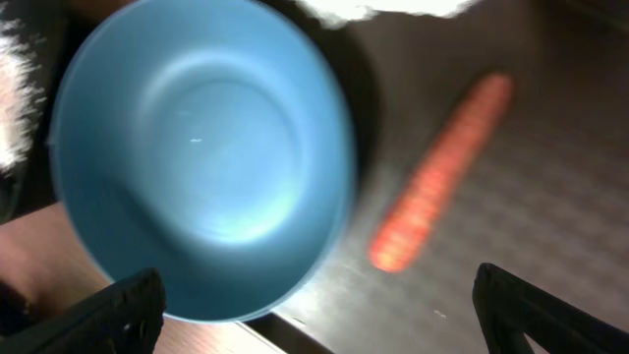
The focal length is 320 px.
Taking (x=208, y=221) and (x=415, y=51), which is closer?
(x=415, y=51)

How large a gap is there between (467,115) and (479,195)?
0.176 ft

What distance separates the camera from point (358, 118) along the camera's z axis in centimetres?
21.4

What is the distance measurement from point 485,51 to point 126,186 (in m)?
0.268

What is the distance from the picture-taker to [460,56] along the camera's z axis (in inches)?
7.74

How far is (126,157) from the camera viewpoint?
9.53 inches

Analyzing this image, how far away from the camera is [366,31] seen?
207mm

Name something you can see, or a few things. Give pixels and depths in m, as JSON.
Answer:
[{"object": "orange carrot", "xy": [433, 181], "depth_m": 0.187}, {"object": "large dark-blue bowl", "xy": [200, 157], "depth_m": 0.241}]

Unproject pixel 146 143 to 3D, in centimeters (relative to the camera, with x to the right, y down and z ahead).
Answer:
(-12.7, -2.5, 24.4)

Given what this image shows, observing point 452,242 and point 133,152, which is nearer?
point 452,242

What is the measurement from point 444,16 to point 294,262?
18.0 cm

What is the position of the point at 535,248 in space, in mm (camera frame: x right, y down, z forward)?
(141, 46, 200)

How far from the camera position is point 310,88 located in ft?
0.631

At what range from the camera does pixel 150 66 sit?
8.62 inches

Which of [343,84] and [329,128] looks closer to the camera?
[329,128]

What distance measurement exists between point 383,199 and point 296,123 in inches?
3.10

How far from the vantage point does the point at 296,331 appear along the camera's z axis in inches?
9.55

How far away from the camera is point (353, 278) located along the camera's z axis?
0.228 m
